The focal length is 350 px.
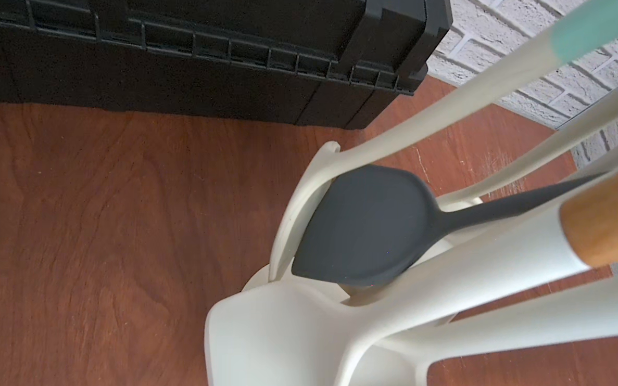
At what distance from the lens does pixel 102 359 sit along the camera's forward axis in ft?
0.888

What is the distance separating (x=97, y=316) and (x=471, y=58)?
65.5 cm

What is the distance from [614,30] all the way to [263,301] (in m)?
0.195

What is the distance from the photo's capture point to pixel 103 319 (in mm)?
282

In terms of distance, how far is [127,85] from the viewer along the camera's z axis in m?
0.322

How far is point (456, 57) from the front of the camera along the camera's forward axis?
0.630 meters

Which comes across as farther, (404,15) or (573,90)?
(573,90)

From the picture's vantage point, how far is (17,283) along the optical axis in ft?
0.902

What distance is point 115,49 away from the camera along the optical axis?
0.282 metres

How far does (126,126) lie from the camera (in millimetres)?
355

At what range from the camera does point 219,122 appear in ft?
1.296

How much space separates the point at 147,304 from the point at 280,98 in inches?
8.45

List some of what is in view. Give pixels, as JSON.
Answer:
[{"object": "dark grey spoon", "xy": [365, 227]}]

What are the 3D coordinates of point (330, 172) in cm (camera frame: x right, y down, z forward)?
(1.2, -0.8, 17.7)

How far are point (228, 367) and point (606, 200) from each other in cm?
21.4

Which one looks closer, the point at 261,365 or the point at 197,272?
the point at 261,365

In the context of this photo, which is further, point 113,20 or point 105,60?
point 105,60

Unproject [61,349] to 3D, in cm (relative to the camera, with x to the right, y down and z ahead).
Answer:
(-17.3, 10.6, 26.6)
